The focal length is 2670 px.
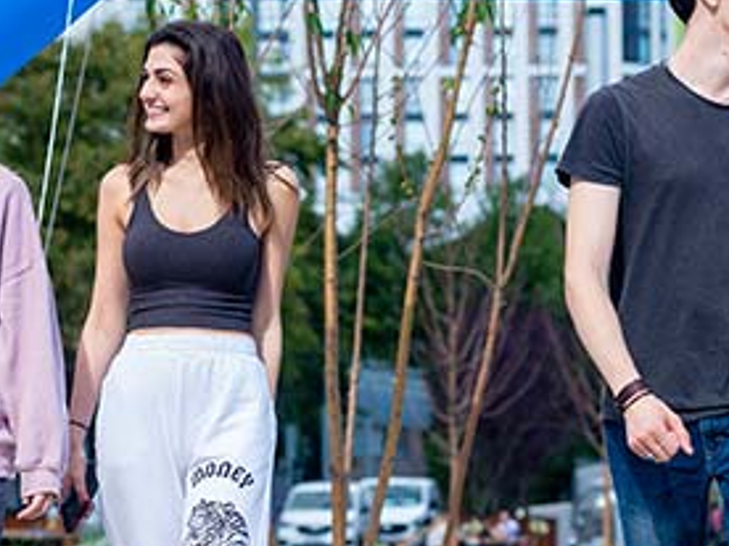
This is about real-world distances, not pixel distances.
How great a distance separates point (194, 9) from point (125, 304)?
20.7 feet

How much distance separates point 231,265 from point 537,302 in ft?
179

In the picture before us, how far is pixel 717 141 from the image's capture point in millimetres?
5452

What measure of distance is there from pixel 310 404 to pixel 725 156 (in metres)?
53.0

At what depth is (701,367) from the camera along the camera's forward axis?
17.6 ft

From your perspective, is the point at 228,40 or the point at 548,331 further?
the point at 548,331

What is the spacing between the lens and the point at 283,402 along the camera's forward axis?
54.3 metres

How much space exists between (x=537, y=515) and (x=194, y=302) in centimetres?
4269

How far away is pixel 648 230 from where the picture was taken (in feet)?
17.8

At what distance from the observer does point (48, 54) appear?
37.6m

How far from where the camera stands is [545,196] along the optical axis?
7067 cm

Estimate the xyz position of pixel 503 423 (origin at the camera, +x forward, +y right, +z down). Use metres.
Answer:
(59.42, 3.09, 3.36)

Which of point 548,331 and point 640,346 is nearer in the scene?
point 640,346

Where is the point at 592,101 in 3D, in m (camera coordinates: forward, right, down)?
(5.59, 0.48, -0.36)

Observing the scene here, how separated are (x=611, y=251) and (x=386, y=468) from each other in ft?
21.1

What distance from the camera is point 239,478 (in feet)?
18.4

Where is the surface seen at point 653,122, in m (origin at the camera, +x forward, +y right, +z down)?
(5.46, 0.59, -0.31)

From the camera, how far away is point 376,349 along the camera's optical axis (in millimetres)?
53031

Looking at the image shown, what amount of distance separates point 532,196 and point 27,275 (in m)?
6.75

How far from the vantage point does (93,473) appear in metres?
6.04
